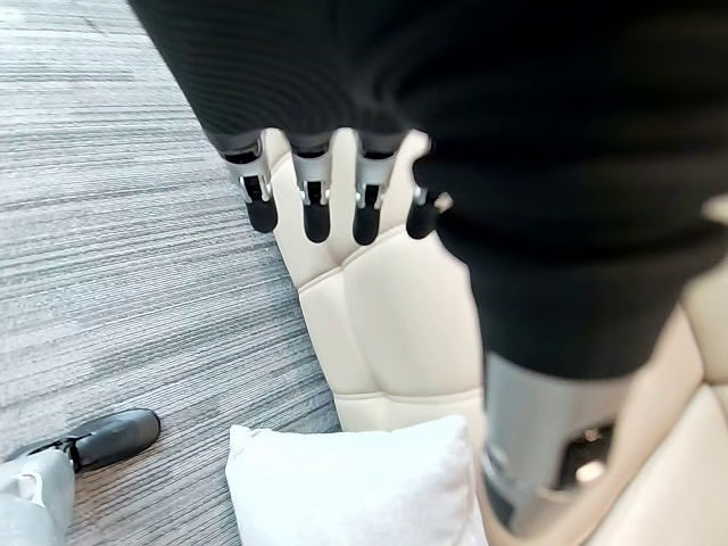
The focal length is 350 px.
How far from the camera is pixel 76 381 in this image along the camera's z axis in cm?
50.2

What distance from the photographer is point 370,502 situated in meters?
0.371

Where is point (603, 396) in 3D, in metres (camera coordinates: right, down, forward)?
(0.041, 0.019, 0.064)

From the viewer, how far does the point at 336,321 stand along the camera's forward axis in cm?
55.8

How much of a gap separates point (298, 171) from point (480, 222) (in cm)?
11.5

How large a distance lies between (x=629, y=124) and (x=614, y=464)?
43.5 centimetres

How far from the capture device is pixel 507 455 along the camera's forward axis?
0.260 feet

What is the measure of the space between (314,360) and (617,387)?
0.625 meters

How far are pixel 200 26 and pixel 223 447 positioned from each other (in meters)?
0.612

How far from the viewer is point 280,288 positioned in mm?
655

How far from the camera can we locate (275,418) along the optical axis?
60.7cm

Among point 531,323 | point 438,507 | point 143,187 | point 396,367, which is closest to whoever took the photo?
point 531,323

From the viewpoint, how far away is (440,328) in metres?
0.403

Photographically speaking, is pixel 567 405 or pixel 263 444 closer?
pixel 567 405

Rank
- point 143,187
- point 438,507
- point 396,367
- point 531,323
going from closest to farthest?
point 531,323 < point 438,507 < point 396,367 < point 143,187

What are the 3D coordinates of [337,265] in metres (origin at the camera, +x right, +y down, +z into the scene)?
(-0.054, -0.043, 0.549)

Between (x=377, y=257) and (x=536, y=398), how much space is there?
0.403 m

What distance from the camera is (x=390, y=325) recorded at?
0.455 meters

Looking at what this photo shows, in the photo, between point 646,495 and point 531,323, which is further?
point 646,495

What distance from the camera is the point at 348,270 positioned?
0.519 m

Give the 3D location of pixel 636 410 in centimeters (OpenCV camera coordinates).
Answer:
(29.2, 12.9, 39.5)

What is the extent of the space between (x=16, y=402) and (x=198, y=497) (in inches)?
10.72
